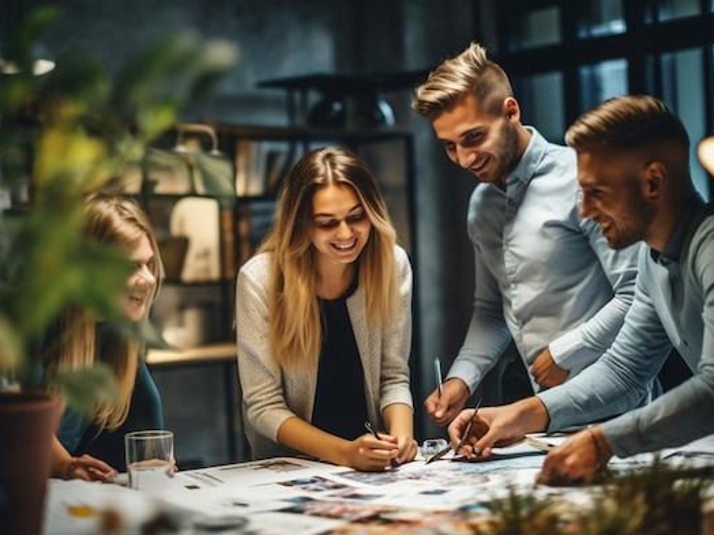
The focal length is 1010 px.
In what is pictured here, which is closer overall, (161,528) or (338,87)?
(161,528)

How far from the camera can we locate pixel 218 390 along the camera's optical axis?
18.9ft

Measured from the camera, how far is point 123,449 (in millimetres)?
2596

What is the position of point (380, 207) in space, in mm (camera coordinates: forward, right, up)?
(2607, 62, 155)

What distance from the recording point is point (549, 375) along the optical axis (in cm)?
275

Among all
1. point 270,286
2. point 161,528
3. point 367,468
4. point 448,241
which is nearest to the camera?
point 161,528

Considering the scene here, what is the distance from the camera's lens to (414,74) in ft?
18.3

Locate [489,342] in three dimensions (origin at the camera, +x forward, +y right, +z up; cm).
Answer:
(302, 40, -23)

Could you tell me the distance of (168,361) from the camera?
193 inches

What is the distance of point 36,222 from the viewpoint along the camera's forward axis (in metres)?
1.19

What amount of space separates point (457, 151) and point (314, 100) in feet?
11.1

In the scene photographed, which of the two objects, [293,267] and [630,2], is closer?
[293,267]

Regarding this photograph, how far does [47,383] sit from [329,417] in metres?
1.29

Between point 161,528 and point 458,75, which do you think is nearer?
point 161,528

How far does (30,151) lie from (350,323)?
134 centimetres

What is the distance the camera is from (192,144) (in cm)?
516

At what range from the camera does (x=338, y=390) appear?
2648 mm

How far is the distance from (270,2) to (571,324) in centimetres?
370

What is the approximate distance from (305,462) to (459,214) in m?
4.00

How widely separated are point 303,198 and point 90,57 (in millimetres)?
1312

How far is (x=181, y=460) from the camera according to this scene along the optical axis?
5.57m

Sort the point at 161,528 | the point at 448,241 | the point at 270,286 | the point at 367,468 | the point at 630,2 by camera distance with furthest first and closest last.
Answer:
the point at 448,241, the point at 630,2, the point at 270,286, the point at 367,468, the point at 161,528

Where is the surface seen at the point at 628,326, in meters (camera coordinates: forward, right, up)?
(2.35, 0.64, -0.14)
